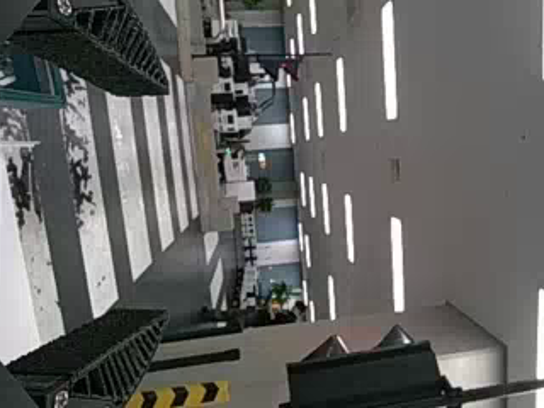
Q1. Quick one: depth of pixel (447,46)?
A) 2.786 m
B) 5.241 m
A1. A

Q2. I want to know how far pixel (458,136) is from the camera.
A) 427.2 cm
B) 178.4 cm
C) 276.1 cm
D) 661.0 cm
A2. C

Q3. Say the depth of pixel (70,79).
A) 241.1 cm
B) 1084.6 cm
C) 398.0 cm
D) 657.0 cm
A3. A

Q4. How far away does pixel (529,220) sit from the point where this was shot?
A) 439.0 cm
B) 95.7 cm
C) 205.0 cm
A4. C

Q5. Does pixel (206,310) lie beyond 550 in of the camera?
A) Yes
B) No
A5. B

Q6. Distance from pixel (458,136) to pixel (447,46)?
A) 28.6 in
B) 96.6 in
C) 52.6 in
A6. A

